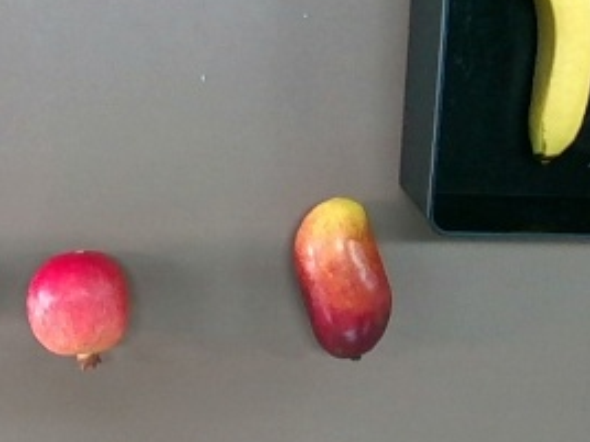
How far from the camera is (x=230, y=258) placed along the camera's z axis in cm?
67.5

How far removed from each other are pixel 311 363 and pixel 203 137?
20.3 centimetres

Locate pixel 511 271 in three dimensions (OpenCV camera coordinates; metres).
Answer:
(0.167, 0.038, 0.717)

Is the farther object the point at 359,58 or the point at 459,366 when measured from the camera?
the point at 459,366

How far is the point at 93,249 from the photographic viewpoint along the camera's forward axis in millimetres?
655

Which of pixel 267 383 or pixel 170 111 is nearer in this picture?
pixel 170 111

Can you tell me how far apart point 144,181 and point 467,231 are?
0.237 m

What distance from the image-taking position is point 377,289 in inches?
25.26

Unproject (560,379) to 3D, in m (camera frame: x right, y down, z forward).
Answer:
(0.209, 0.126, 0.743)

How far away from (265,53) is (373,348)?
0.816 ft

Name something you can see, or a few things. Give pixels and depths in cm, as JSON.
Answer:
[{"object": "black tray", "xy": [425, 42], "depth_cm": 60.5}, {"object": "pomegranate", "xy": [78, 306], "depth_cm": 59.6}]

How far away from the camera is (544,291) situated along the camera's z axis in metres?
0.725

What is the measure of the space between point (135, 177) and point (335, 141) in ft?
0.513

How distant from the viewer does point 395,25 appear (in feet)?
2.163

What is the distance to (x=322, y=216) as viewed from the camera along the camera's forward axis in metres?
0.646

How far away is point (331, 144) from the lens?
670 mm

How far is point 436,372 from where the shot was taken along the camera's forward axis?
0.724 m

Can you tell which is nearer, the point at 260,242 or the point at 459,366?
the point at 260,242
